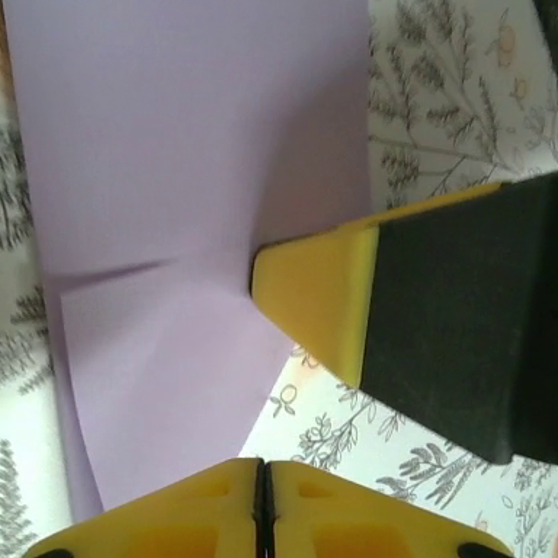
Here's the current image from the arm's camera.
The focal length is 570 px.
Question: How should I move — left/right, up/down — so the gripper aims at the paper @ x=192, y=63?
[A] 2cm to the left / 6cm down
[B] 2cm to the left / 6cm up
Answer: [B]

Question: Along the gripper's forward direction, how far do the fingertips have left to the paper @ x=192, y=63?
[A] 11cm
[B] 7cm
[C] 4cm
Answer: [B]

